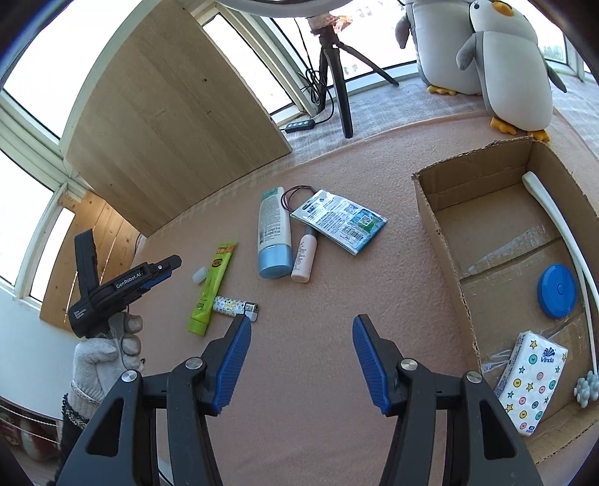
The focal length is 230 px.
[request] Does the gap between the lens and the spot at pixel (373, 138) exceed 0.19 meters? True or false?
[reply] true
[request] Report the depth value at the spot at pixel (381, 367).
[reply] roughly 0.075 meters
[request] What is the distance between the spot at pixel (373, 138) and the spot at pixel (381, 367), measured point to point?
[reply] roughly 0.330 meters
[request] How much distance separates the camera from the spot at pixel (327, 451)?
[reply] roughly 0.168 meters
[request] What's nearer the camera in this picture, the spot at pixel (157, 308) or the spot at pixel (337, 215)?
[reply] the spot at pixel (337, 215)
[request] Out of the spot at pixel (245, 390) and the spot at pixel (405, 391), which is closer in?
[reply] the spot at pixel (405, 391)
